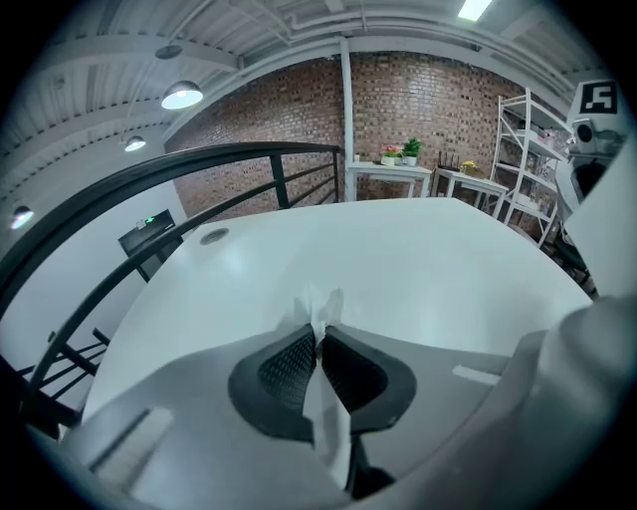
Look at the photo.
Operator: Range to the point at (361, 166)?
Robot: 130.2 cm
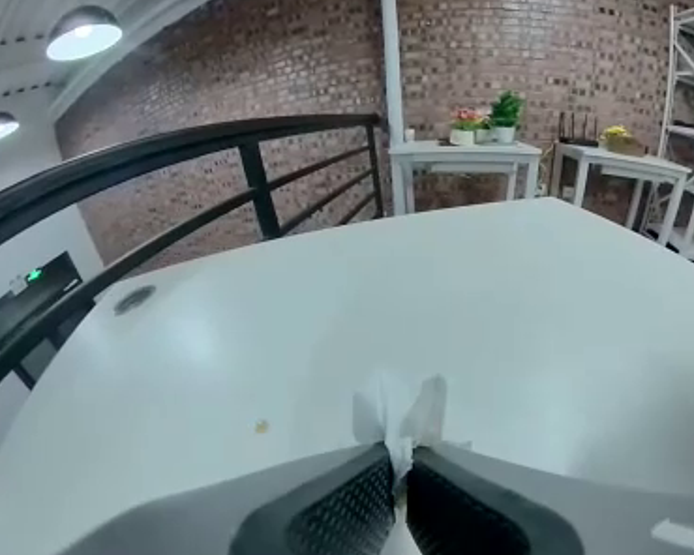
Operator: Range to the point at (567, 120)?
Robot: 163.5 cm
